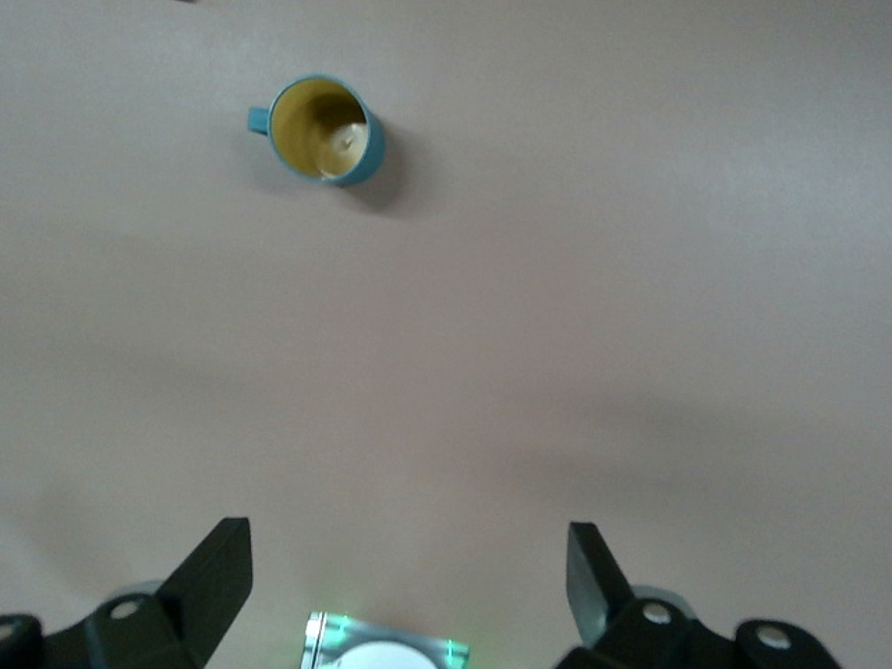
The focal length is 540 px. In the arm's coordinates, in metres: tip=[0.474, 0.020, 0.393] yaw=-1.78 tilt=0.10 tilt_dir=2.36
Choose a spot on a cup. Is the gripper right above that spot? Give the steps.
Cup: at (322, 130)
Going straight down, the gripper lands at: (455, 319)
Error right in the picture ≈ -0.123 m
Error up in the picture ≈ 0.184 m
Picture right, in the arm's axes = (cos(yaw), sin(yaw)) = (cos(-1.78), sin(-1.78)) = (-0.208, -0.978)
Picture up, in the arm's axes = (-sin(yaw), cos(yaw)) = (0.978, -0.208)
Move = error right × picture right + error up × picture up = -0.123 × (-0.208, -0.978) + 0.184 × (0.978, -0.208) = (0.206, 0.082) m
Target = tip + move = (0.474, 0.020) + (0.206, 0.082) = (0.680, 0.102) m
Distance to move = √(0.206² + 0.082²) = 0.222 m
Lined up (within 0.02 m)? 0.222 ≥ 0.02, so no
